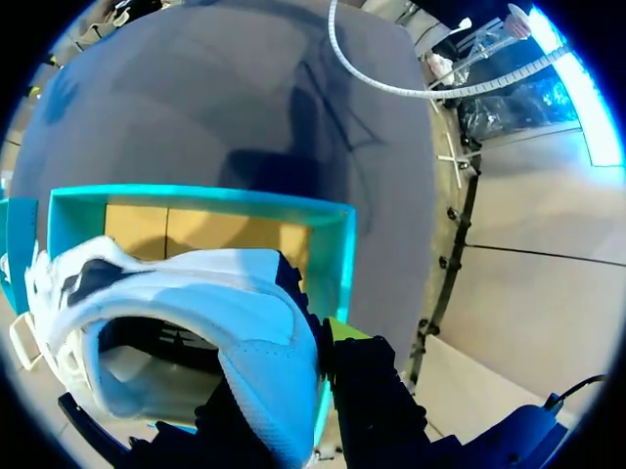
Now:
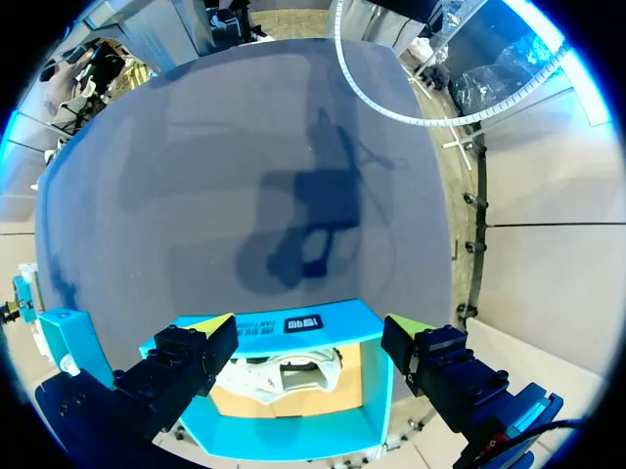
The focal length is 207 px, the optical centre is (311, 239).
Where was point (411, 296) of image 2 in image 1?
[381, 239]
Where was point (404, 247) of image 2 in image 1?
[381, 176]
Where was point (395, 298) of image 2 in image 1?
[361, 233]
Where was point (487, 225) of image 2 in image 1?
[466, 244]
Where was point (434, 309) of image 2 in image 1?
[408, 270]
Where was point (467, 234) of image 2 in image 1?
[443, 249]
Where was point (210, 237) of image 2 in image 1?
[175, 114]
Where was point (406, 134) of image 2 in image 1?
[402, 85]
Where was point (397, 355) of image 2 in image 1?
on the gripper
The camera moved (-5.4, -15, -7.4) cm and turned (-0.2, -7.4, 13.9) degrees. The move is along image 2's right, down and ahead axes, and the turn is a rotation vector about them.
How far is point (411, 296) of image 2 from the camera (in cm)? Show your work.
Match in image 1: (381, 239)
Lens distortion: too large to triangulate
Depth by eye ~ 37.8 cm
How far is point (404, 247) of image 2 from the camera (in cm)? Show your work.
Match in image 1: (381, 176)
Lens distortion: too large to triangulate
Depth by eye ~ 37.5 cm
